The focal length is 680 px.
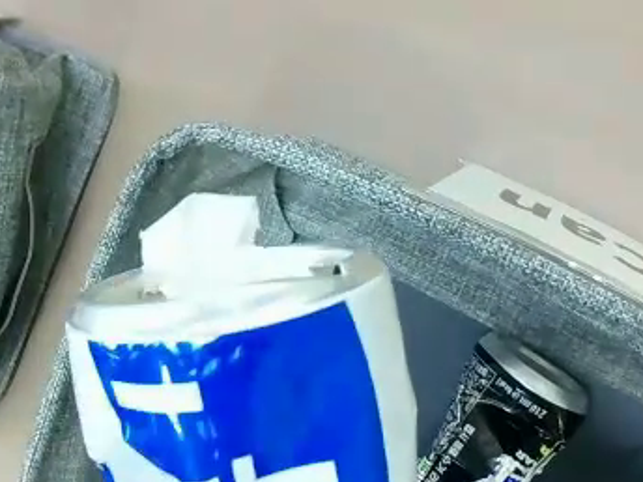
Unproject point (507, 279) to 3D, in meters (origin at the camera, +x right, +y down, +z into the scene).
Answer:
(0.079, 0.015, 0.278)

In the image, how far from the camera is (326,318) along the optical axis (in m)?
0.086

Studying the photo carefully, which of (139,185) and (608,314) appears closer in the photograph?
(608,314)

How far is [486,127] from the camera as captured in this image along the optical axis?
292 millimetres

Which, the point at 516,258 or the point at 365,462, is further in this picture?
the point at 516,258

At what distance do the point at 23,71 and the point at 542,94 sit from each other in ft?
0.786

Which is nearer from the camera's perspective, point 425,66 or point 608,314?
point 608,314

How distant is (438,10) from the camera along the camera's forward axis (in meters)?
0.299

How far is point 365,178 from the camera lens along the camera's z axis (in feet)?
0.724

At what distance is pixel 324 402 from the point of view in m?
0.086

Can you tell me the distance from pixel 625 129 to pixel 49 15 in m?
0.318

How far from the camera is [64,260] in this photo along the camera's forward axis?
0.356 metres

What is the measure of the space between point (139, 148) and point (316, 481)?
0.941 ft

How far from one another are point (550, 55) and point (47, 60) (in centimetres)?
25.3

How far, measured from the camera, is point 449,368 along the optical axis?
28.5 cm

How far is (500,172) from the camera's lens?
291mm

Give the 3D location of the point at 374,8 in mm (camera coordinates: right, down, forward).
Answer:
(26, -111, 308)

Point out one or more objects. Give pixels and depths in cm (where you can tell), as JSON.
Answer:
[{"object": "basket", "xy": [228, 180]}, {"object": "dark can", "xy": [498, 432], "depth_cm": 23.8}]
